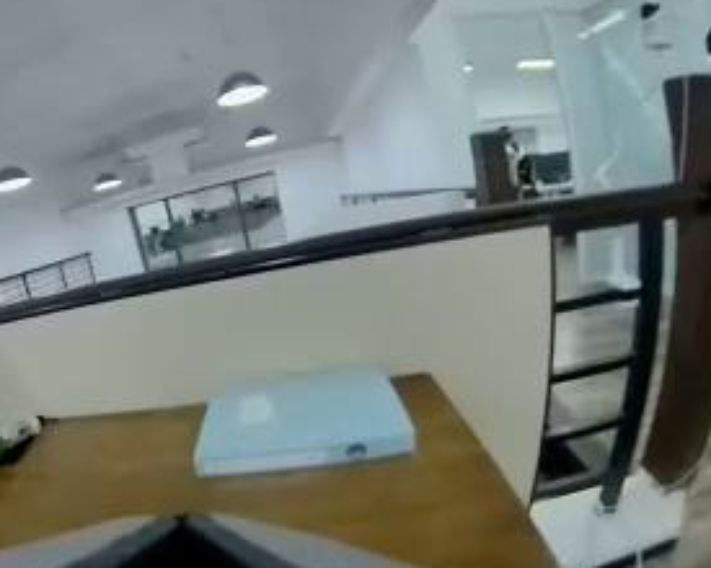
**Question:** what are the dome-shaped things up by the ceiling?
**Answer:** They're hanging lamps with dark shades.

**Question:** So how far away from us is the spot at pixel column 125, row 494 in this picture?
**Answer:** 47.7 centimetres.

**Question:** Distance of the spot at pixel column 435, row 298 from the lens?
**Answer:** 79.6 centimetres.

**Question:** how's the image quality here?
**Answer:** Soft and blurry, but adequately lit

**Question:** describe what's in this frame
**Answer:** A tilted indoor view, likely an office, with a light blue flat box-like item on a wooden surface, a pale partition with a dark rail behind it, and hanging lamps and windows in the background.

